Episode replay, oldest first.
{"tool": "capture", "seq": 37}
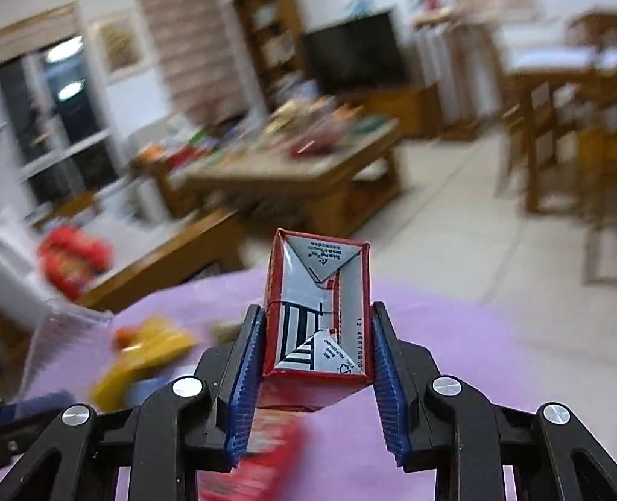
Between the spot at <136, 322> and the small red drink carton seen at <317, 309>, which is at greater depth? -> The spot at <136, 322>.
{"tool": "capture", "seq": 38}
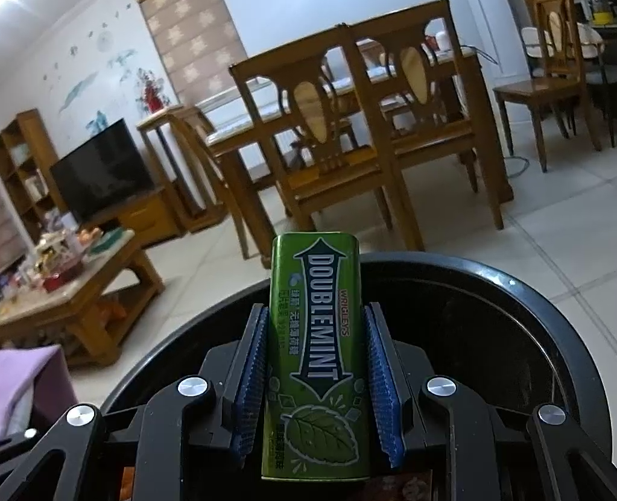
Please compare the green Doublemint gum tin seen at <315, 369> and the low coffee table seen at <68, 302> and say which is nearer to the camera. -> The green Doublemint gum tin.
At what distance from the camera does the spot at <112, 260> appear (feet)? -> 6.6 feet.
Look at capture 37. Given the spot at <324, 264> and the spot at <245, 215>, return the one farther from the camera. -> The spot at <245, 215>.
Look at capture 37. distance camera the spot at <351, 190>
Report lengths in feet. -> 7.0 feet.
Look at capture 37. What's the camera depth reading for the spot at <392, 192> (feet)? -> 7.5 feet.
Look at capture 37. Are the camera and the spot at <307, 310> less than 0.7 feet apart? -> Yep.
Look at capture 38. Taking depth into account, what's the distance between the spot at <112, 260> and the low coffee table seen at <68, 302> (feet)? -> 1.5 feet.
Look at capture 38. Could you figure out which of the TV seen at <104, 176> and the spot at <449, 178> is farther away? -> The TV seen at <104, 176>.
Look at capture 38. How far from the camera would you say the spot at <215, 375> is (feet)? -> 0.3 feet.
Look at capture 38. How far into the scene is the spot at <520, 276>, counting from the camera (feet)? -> 4.1 feet.
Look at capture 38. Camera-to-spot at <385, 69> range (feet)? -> 4.6 feet.
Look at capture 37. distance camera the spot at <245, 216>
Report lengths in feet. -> 8.6 feet.
